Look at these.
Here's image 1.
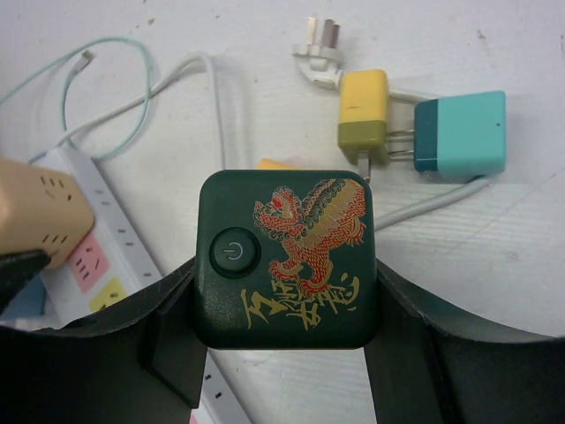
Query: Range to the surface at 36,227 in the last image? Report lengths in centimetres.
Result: The surface at 36,227 in the last image lies at roughly 21.5 cm from the camera.
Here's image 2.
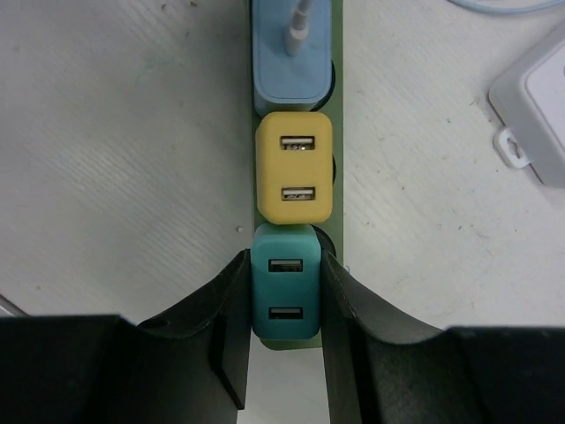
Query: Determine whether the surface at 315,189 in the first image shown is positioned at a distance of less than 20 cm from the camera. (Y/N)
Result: Y
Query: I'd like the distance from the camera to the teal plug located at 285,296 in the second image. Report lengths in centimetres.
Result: As far as I can tell, the teal plug located at 285,296 in the second image is 12.4 cm from the camera.
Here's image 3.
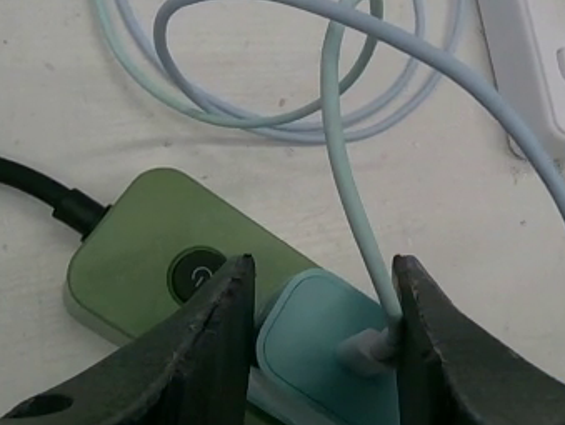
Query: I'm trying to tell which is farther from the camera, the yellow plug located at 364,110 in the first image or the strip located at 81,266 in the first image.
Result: Between the yellow plug located at 364,110 in the first image and the strip located at 81,266 in the first image, the more distant from the lens is the strip.
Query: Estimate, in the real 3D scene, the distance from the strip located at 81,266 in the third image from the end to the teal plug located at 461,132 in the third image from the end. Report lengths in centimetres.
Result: The actual distance between the strip located at 81,266 in the third image from the end and the teal plug located at 461,132 in the third image from the end is close to 26.5 cm.
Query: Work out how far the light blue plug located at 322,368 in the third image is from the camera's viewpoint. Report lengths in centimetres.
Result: The distance from the camera to the light blue plug located at 322,368 in the third image comes out to 14.0 cm.
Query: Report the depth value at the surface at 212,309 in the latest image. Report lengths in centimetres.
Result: From the lens, the surface at 212,309 in the latest image is about 11.5 cm away.
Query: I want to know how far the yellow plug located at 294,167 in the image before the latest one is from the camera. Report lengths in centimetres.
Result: The photo places the yellow plug located at 294,167 in the image before the latest one at a depth of 12.4 cm.
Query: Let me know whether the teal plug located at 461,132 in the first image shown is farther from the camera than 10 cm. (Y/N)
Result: Y
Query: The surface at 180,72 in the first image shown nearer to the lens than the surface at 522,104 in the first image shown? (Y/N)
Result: N
